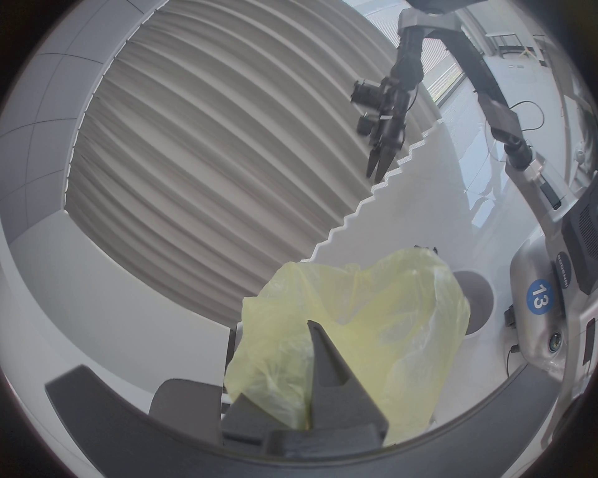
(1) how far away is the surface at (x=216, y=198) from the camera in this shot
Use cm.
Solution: From the lens, the surface at (x=216, y=198) is about 119.8 centimetres away.
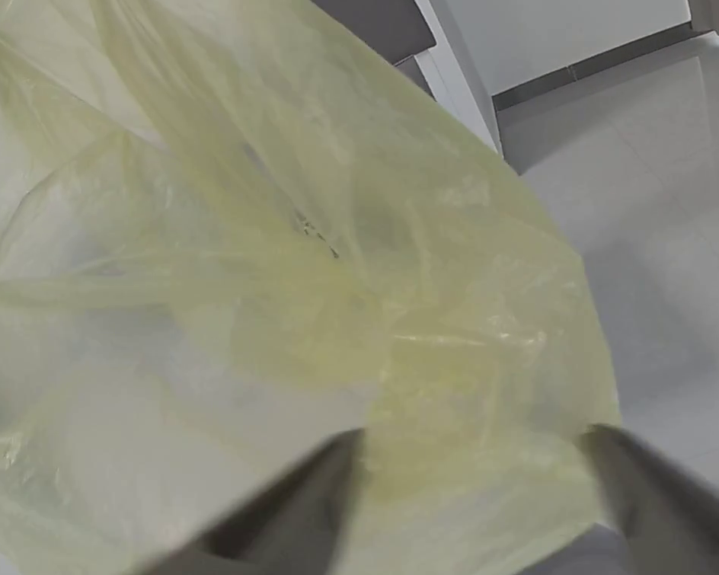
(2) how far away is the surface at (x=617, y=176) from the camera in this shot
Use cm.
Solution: From the lens, the surface at (x=617, y=176) is about 96.4 centimetres away.
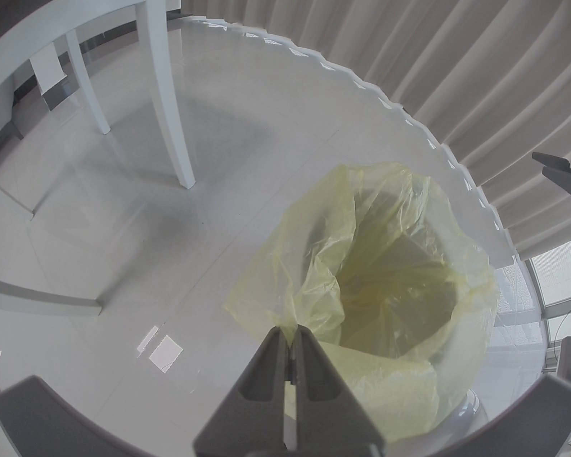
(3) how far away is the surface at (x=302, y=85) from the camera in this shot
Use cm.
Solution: From the lens, the surface at (x=302, y=85) is about 70.0 centimetres away.
